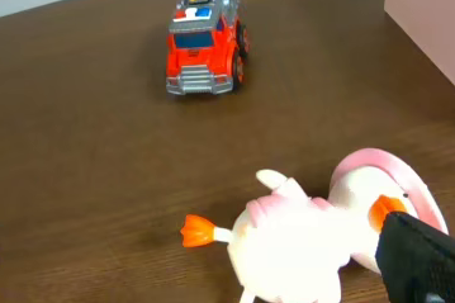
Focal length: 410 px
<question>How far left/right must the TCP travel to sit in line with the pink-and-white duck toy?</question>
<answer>right: 0.052 meters</answer>
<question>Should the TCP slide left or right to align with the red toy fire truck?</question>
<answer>right</answer>
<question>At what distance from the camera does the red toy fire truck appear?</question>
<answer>0.323 meters</answer>
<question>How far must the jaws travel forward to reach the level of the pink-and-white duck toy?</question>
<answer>0.072 meters</answer>
